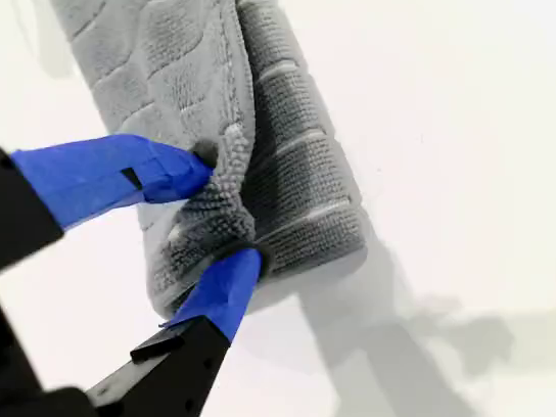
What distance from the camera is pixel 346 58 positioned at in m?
0.159

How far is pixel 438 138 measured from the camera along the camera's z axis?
148 millimetres

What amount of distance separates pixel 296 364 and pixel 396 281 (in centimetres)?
6.0

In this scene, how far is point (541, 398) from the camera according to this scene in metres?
0.147

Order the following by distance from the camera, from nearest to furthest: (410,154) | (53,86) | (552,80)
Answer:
(552,80), (410,154), (53,86)

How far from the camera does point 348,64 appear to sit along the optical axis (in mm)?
159

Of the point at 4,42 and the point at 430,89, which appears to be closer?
the point at 430,89

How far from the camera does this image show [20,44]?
0.870 ft

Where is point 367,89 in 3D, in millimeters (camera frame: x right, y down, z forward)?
(31, -41, 158)

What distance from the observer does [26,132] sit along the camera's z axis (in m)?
0.283

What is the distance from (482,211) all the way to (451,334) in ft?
0.147

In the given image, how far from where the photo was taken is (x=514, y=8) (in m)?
0.127

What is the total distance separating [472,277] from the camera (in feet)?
0.495

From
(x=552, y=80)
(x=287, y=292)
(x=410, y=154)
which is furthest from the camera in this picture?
(x=287, y=292)

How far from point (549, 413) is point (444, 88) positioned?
0.357 feet

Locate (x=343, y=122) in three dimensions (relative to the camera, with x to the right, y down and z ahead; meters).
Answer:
(0.024, -0.031, 0.166)

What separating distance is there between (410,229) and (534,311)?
0.148 ft

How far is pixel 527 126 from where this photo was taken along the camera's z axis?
13.2 centimetres

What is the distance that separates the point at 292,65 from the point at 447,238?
0.252 ft

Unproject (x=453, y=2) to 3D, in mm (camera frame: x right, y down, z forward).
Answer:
(52, -61, 136)

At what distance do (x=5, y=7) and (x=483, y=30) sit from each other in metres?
0.261

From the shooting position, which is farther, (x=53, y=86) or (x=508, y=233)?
(x=53, y=86)

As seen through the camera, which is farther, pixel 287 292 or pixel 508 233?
pixel 287 292
